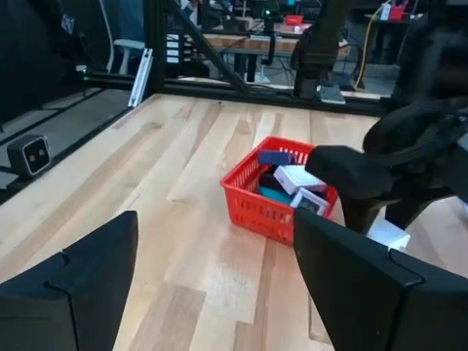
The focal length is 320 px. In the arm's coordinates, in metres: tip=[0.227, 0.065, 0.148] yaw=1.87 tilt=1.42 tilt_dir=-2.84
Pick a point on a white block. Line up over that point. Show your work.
White block: pixel (388, 234)
Where the gripper would land: below the image
Gap right in the image: about 0.181 m
Gap up in the image: about 0.159 m
Image right, in the arm's axes = (cos(yaw), sin(yaw)) = (cos(1.87), sin(1.87)) = (-0.295, 0.956)
Image up, in the arm's axes = (-sin(yaw), cos(yaw)) = (-0.956, -0.295)
Move = gap right * image right + gap up * image up = 0.181 * (-0.295, 0.956) + 0.159 * (-0.956, -0.295) = (-0.205, 0.126) m
New position = tip + move = (0.227, 0.065) + (-0.205, 0.126) = (0.022, 0.191) m
Distance to move = sqrt((-0.205)^2 + 0.126^2) = 0.241 m
Lined up before moving (within 0.02 m)? 0.241 >= 0.02, so no
